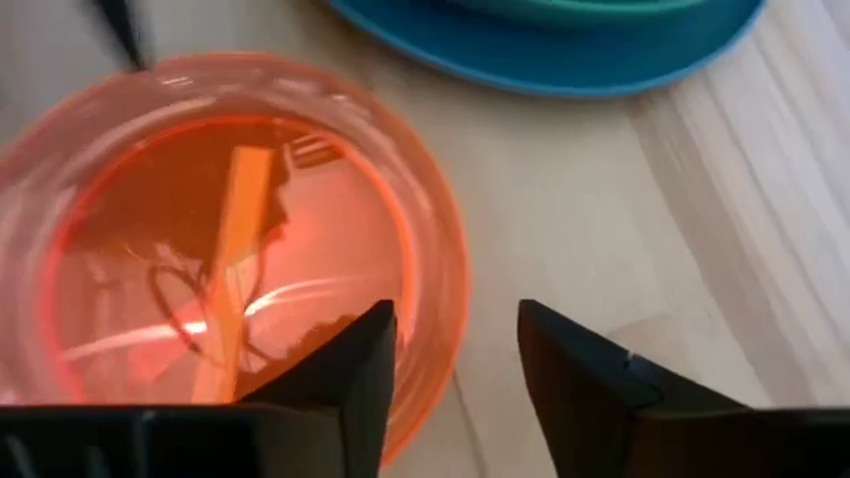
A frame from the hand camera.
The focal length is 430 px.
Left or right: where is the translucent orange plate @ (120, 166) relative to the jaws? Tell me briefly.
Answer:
From what I can see, left.
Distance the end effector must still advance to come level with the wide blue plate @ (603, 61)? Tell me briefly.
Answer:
Something like 95 mm.
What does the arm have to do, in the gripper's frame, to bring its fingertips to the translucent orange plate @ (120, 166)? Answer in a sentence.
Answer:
Measured from the fingertips in the gripper frame, the translucent orange plate @ (120, 166) lies 116 mm left, 28 mm up and 53 mm forward.
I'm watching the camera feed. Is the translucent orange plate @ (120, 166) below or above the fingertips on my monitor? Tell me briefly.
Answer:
The translucent orange plate @ (120, 166) appears above the fingertips in the photo.
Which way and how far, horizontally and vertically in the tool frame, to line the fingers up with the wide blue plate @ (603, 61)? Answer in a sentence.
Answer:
Aligning the claw with the wide blue plate @ (603, 61) in the gripper's own frame takes 64 mm right and 63 mm up.
